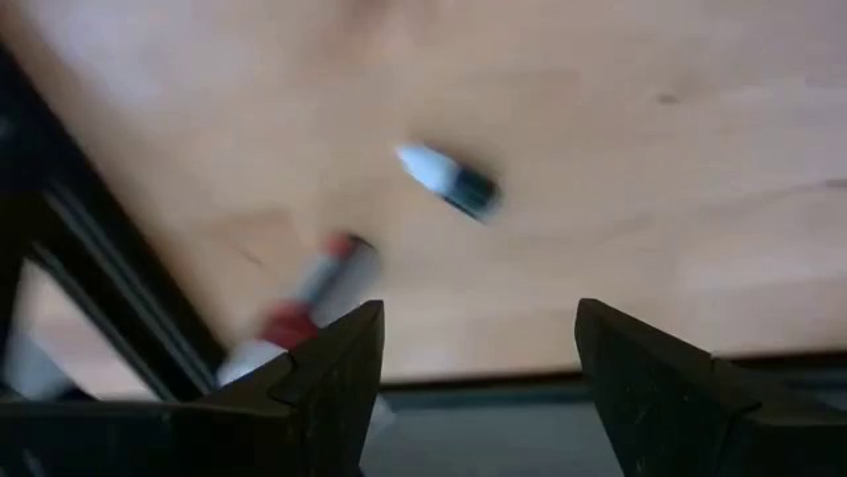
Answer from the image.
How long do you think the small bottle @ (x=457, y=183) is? Roughly 0.053 m.
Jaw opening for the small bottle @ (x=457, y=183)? Roughly 0.017 m.
